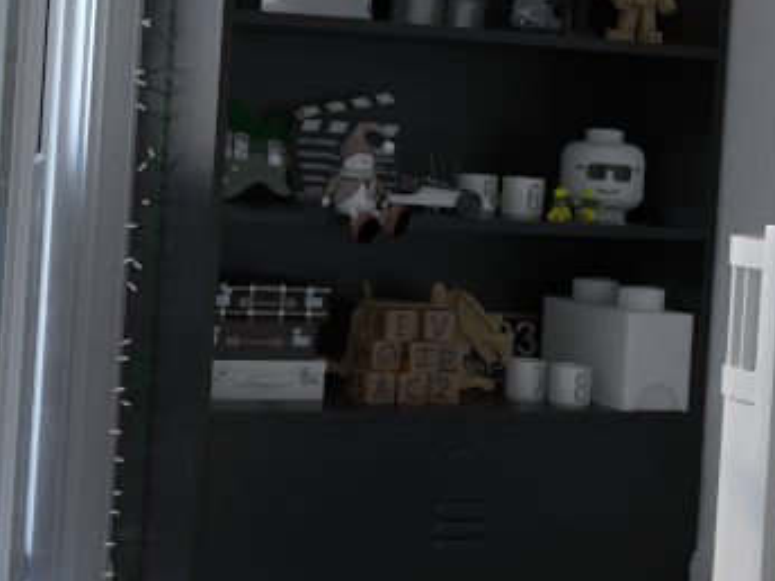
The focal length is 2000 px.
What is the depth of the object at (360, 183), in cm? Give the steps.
Edge pixels: (363, 122), (363, 244)
Actual size ~ 18.9 cm
Size in the image = 244 - 122 = 122 px
Distance = focal length * actual size / size in the image = 2000 * 18.9 / 122 = 309.8 cm
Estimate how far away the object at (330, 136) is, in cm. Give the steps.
Edge pixels: (286, 176), (400, 176)
Actual size ~ 19.1 cm
Size in the image = 400 - 286 = 114 px
Distance = focal length * actual size / size in the image = 2000 * 19.1 / 114 = 335.1 cm
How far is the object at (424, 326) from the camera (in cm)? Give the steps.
Edge pixels: (351, 325), (513, 352)
Actual size ~ 27.9 cm
Size in the image = sqrt((513 - 351)**2 + (352 - 325)**2) = 164 px
Distance = focal length * actual size / size in the image = 2000 * 27.9 / 164 = 340.2 cm
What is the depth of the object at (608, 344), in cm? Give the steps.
Edge pixels: (541, 338), (692, 338)
Actual size ~ 25.9 cm
Size in the image = 692 - 541 = 151 px
Distance = focal length * actual size / size in the image = 2000 * 25.9 / 151 = 343.0 cm
